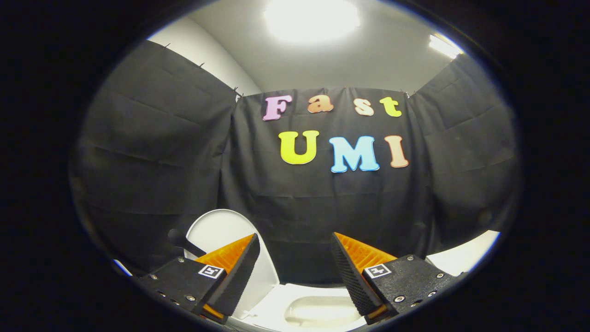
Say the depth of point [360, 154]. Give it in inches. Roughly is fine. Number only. 41
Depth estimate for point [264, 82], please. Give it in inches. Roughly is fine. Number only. 94
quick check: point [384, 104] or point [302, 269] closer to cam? point [302, 269]
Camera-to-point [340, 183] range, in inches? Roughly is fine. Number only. 40
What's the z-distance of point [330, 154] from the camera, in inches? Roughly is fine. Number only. 42
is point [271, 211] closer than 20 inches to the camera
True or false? False
